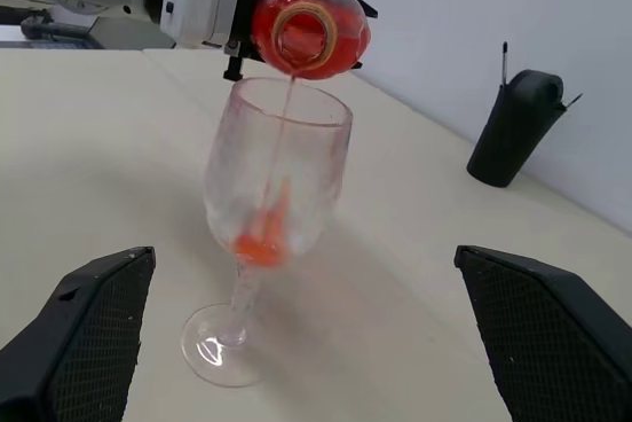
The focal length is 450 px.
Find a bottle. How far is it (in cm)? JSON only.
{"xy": [309, 26], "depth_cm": 23.9}
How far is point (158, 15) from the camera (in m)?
0.277
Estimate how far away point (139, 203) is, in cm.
41.0
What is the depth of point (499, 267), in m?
0.087
